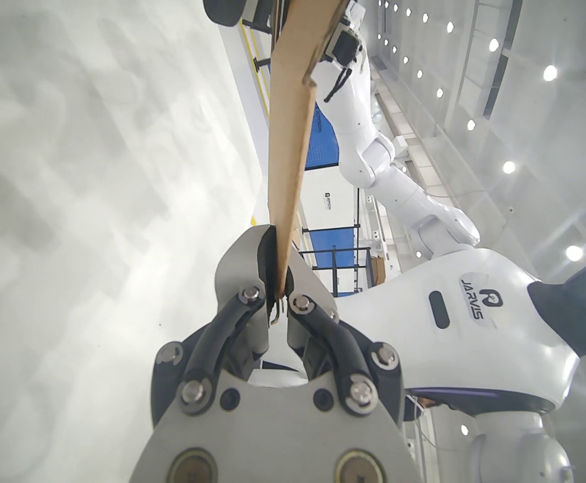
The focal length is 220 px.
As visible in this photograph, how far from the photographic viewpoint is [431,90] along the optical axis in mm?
4623

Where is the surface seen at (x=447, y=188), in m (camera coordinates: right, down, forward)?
(3.677, -1.247, 4.647)

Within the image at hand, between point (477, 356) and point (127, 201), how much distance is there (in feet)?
1.742

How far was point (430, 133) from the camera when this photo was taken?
4.894m

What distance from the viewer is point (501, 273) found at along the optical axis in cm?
36.3

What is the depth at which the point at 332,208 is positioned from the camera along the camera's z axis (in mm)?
3835

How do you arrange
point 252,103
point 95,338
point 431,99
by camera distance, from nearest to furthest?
point 95,338 < point 252,103 < point 431,99

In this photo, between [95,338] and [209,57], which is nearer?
[95,338]

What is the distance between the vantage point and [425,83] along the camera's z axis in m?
4.711

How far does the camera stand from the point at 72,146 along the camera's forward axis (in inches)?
7.24

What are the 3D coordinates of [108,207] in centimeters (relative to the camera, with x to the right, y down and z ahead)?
(-17.7, -3.9, 21.9)

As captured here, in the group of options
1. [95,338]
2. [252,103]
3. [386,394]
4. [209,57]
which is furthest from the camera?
[252,103]

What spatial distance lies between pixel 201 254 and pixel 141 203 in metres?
0.140

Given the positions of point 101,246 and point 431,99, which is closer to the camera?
point 101,246

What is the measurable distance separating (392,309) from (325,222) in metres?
3.677

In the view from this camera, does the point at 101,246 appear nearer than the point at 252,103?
Yes

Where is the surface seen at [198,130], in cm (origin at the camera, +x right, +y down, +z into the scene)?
(-14.6, -20.5, 38.3)

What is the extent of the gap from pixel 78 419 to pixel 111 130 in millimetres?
279

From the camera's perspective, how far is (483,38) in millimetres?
3122

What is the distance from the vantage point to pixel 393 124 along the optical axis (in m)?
5.448

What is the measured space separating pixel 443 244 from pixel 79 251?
0.646 metres

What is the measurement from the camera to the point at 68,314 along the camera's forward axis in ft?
0.578

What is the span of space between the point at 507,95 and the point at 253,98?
3.978 metres
